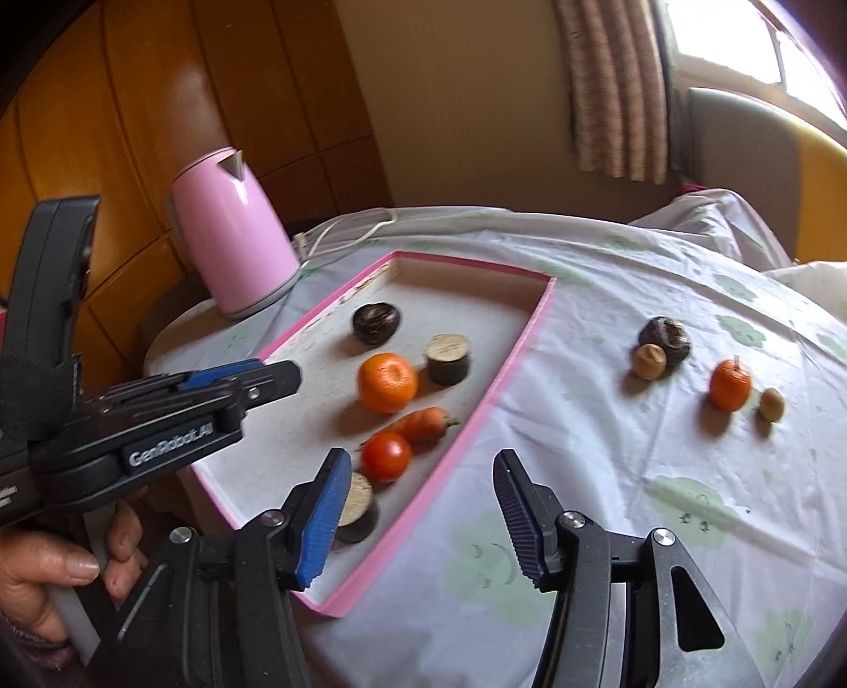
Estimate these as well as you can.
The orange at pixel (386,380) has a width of thirty-nine millimetres.
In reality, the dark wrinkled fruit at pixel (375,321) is forty millimetres wide.
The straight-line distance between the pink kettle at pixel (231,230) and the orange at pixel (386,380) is three hundred twenty-seven millimetres.
